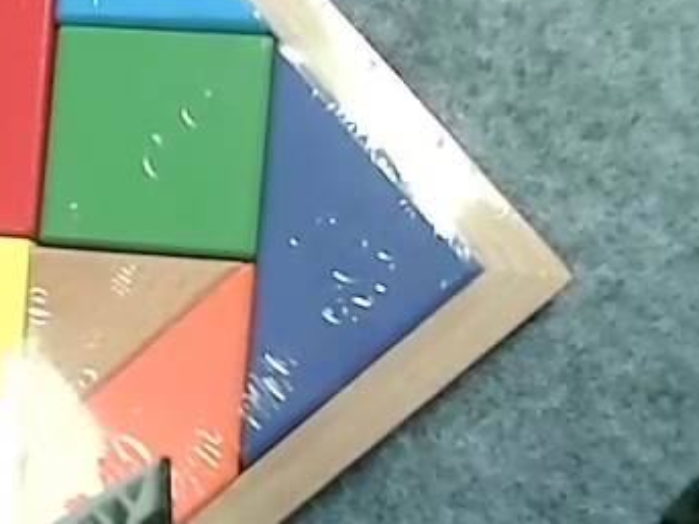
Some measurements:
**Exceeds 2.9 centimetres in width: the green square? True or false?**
true

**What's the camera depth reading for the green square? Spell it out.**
nineteen centimetres

